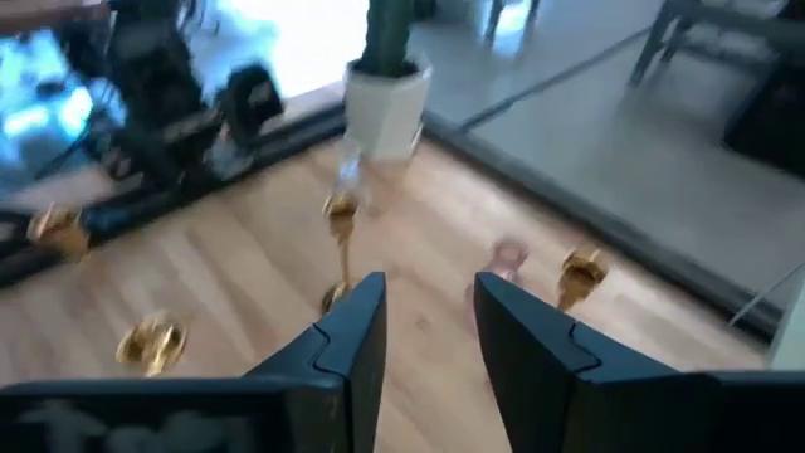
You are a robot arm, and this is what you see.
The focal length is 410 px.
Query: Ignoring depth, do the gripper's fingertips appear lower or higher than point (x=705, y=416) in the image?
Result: higher
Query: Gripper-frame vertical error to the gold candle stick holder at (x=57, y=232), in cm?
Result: down 5.6 cm
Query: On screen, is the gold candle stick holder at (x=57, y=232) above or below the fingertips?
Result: above
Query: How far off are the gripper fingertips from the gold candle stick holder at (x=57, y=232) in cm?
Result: roughly 32.9 cm
